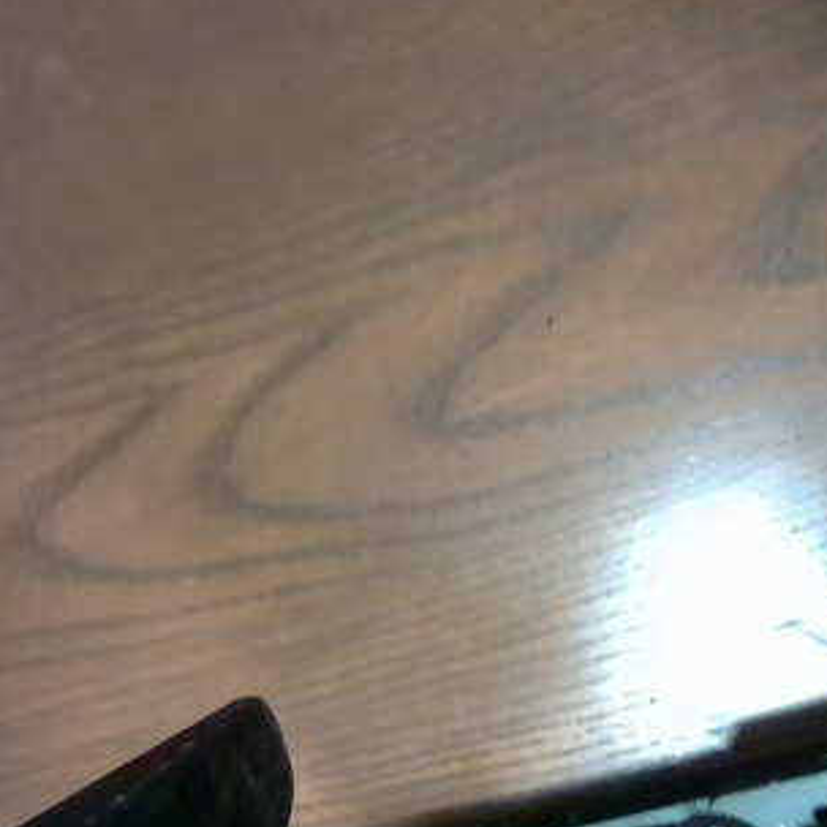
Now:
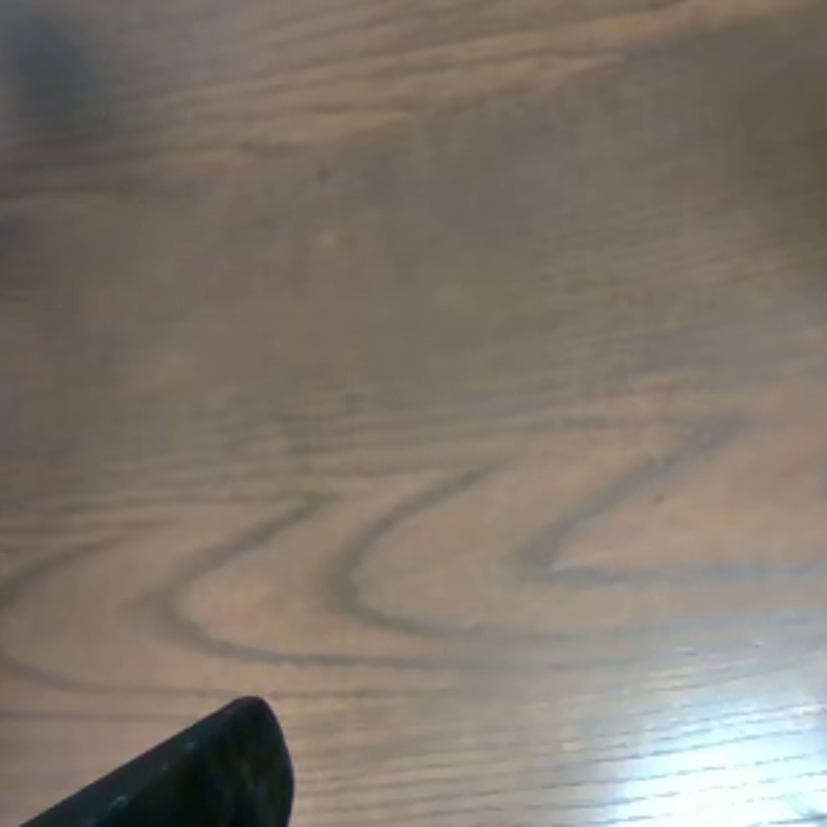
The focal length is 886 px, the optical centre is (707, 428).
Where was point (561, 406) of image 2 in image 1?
[409, 231]
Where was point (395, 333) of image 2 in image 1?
[181, 175]
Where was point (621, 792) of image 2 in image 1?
[583, 636]
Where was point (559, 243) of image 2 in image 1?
[349, 17]
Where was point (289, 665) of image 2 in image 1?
[192, 577]
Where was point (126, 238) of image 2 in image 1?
out of view
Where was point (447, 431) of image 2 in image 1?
[282, 286]
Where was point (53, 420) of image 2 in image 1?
out of view
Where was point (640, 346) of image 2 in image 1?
[485, 138]
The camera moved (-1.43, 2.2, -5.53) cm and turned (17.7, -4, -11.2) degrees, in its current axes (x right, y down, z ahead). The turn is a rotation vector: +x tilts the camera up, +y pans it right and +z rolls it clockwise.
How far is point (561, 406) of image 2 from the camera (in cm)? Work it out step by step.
Match in image 1: (409, 231)
Lens distortion: small
With the camera's turn undone = (409, 231) rotated by (-17.7, 4, 11.2) degrees = (499, 462)
Disparity in x = 499 - 561 = -62 px
Pixels from centre = 499 - 707 = -208 px
Depth = (focal length * move right - pixels from centre * move ahead) / disparity = (886 * (-1.43) - (-208) * (-5.53)) / (-62) = (-1266.98 - 1150.24) / (-62) = -2417.22 / (-62) = 39.0 cm
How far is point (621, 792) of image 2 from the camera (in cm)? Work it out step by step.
Match in image 1: (583, 636)
Lens distortion: small
With the camera's turn undone = (583, 636) rotated by (-17.7, 4, 11.2) degrees = (562, 926)
Disparity in y = 926 - 792 = 134 px
Pixels from centre = 926 - 428 = 498 px
Depth = (focal length * move down - pixels from centre * move ahead) / disparity = (886 * 2.2 - 498 * (-5.53)) / 134 = (1949.2 - (-2753.94)) / 134 = 4703.14 / 134 = 35.1 cm
